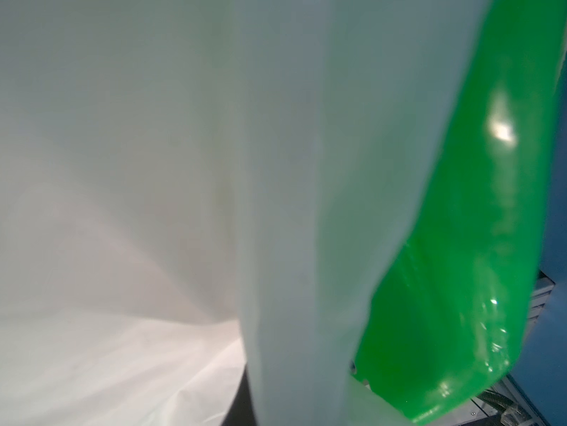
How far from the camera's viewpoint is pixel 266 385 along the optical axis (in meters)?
0.070

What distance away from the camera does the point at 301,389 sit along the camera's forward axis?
0.210 feet

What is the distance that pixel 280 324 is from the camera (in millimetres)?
112

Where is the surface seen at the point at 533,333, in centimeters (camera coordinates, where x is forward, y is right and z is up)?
(36.4, 35.0, -15.7)

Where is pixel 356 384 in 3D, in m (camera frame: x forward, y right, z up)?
(0.090, 0.026, -0.058)

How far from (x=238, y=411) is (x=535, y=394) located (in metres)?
0.593

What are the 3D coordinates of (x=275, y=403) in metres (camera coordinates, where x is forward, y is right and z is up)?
(0.065, -0.002, -0.048)

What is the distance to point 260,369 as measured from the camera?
73 millimetres

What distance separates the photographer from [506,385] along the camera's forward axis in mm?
458

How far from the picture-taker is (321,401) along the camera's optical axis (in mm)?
61

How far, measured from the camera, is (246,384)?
6.4 centimetres

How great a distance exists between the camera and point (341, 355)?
16.6 centimetres

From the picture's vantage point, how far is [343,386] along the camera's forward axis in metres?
0.086
